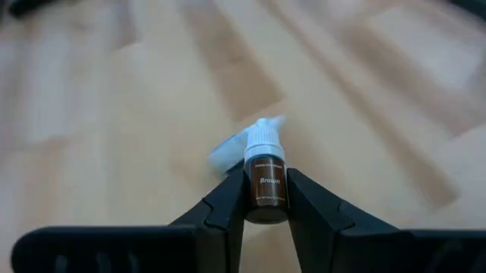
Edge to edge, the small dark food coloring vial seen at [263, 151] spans 1.6 cm.
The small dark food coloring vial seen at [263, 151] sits 10.1 cm from the camera.
